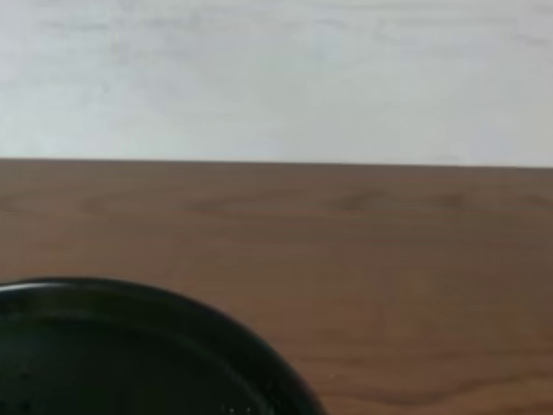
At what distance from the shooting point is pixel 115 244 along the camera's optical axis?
1.593 ft

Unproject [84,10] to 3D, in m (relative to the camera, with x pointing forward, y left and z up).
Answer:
(0.565, 0.179, 0.184)

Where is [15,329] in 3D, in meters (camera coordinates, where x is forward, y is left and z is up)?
(0.378, 0.169, -0.079)

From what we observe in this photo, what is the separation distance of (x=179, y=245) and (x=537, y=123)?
0.362 metres

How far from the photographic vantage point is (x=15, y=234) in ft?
1.643

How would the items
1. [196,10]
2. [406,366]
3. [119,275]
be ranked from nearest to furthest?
[406,366] → [119,275] → [196,10]

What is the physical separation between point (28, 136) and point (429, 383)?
488 millimetres

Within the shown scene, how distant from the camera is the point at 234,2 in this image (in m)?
0.546

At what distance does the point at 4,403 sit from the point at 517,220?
41.6 cm

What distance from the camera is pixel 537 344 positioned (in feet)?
1.208

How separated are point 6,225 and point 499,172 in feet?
1.525

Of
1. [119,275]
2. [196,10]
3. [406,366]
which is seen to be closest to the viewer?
[406,366]

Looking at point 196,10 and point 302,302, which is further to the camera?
point 196,10

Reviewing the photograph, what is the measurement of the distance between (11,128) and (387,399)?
49.2 cm

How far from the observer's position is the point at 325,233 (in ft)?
1.625

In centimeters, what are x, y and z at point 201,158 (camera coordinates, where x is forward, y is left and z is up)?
(61.8, 7.7, 5.0)

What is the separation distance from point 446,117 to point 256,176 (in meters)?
0.193

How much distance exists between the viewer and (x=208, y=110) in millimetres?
595

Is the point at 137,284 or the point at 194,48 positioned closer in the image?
the point at 137,284

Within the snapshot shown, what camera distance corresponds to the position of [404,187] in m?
0.565

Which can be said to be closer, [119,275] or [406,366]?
[406,366]

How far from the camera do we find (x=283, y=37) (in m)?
0.556

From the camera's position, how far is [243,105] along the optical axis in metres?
0.588
